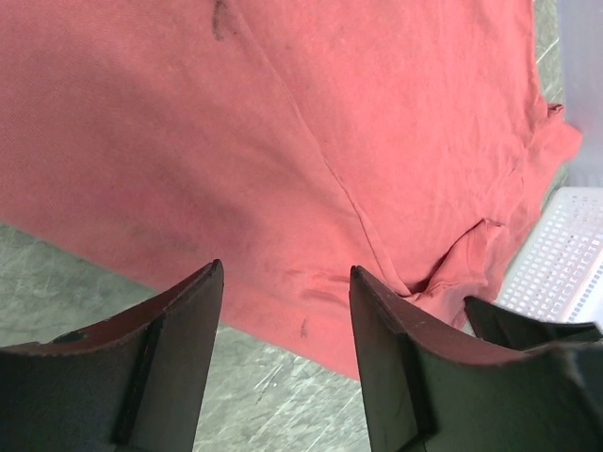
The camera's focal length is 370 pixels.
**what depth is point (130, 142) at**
approx. 6.3 in

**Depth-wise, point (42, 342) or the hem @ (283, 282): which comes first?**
point (42, 342)

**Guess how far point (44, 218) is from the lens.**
approx. 6.0 in

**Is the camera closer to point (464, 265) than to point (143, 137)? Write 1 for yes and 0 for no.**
0

